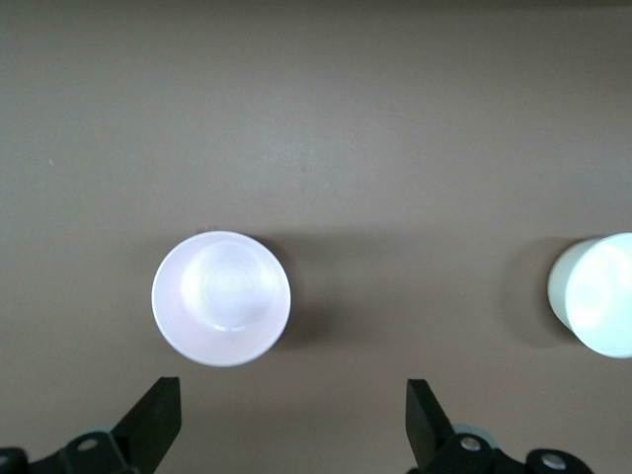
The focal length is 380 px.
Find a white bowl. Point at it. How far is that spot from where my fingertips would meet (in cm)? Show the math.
Where the fingertips would meet: pixel (295, 385), depth: about 16.4 cm
White bowl: pixel (591, 276), depth: about 38.8 cm
Ahead = object depth - fingertip depth = 38.8 - 16.4 = 22.4 cm
Right of the fingertips: about 28.9 cm
Down from the fingertips: about -2.7 cm
Straight-line distance = sqrt(ahead^2 + right^2 + down^2) = sqrt(22.4^2 + 28.9^2 + (-2.7)^2) = 36.7 cm
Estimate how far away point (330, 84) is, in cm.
36.2
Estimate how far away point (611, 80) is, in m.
0.377
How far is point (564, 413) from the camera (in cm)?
41.4
